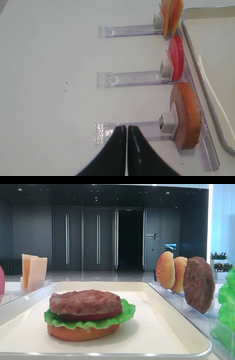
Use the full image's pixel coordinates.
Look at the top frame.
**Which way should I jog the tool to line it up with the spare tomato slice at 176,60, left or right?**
Right

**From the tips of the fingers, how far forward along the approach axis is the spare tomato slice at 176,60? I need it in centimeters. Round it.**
24 cm

